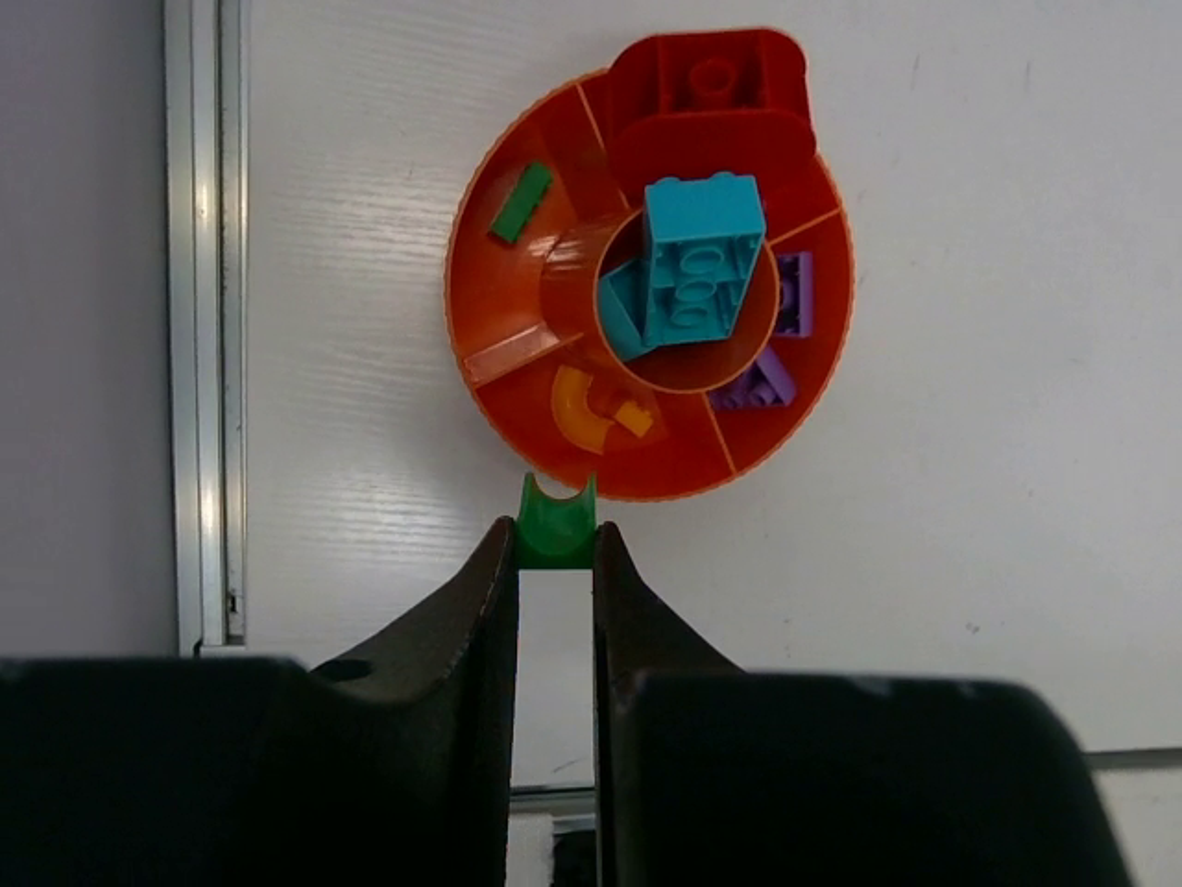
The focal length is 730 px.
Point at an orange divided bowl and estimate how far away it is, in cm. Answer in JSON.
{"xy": [580, 411], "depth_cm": 30.9}
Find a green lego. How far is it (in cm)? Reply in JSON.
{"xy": [523, 202], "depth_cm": 28.0}
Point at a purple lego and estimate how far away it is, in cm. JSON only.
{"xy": [795, 322], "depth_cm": 27.6}
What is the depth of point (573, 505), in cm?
15.5
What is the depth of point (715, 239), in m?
0.206
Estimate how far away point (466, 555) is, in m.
0.346
